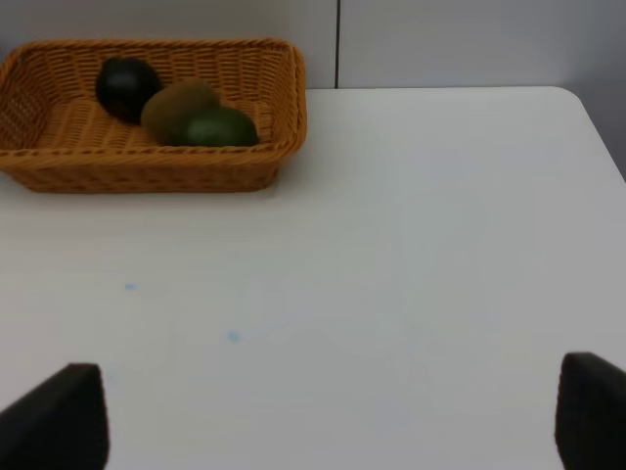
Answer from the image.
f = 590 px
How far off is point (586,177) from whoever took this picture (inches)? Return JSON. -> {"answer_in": 23.0}
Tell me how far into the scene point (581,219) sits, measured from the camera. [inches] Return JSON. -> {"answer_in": 21.4}
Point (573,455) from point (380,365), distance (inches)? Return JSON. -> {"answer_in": 12.8}
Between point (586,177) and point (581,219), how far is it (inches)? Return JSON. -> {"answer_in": 2.5}
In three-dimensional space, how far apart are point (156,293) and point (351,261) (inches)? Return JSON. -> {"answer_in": 6.4}
